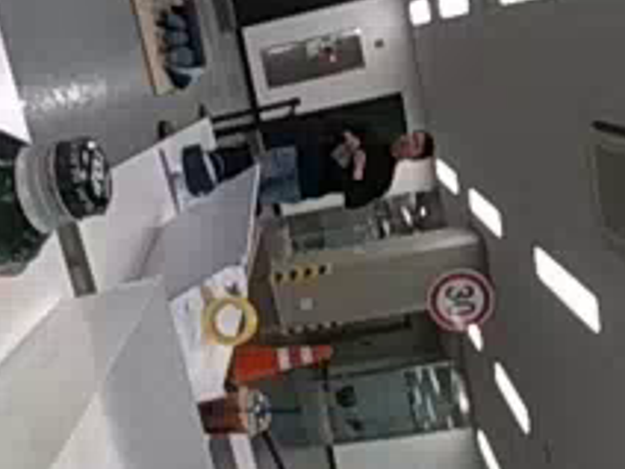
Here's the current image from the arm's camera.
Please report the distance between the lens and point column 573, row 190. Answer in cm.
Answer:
484 cm
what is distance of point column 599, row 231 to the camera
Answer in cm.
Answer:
453 cm
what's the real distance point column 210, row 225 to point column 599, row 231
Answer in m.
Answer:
4.01 m
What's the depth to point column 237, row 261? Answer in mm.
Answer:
879 mm
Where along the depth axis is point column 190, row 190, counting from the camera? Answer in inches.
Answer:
59 in
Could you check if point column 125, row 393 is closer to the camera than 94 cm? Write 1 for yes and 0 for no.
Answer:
1
